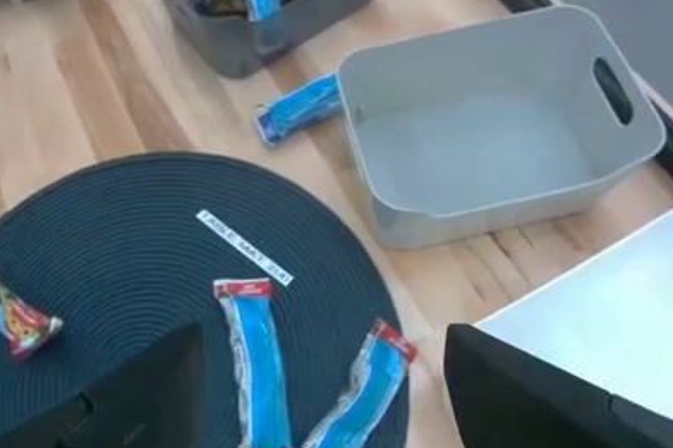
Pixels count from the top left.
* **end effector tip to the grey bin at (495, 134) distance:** 40.2 centimetres
